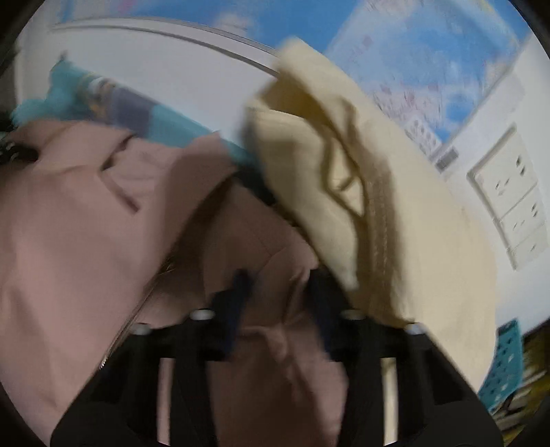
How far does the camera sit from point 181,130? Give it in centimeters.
20.7 cm
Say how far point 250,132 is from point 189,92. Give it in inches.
3.3 in
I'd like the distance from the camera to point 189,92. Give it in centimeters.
18.2 cm
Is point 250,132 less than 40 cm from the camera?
yes
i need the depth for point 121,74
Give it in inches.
7.2 in
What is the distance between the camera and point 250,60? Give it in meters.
0.143 m
